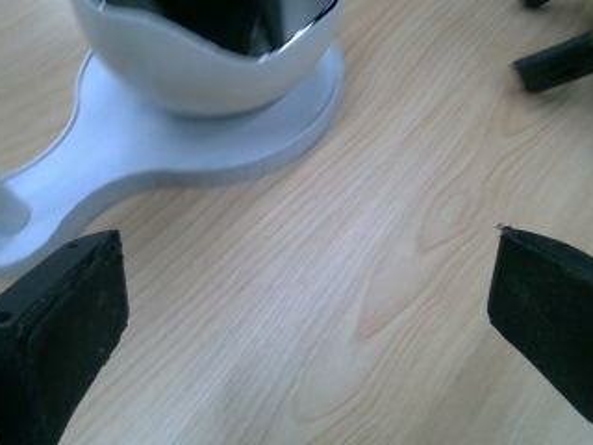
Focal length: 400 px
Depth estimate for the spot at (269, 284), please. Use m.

About 0.193m.

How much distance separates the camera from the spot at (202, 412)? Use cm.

About 16.3cm.

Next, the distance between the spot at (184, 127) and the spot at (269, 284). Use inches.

About 4.1in.

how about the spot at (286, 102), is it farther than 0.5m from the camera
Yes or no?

No.

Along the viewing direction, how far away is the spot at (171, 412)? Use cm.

About 16.2cm.

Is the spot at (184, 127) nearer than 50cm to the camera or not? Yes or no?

Yes.

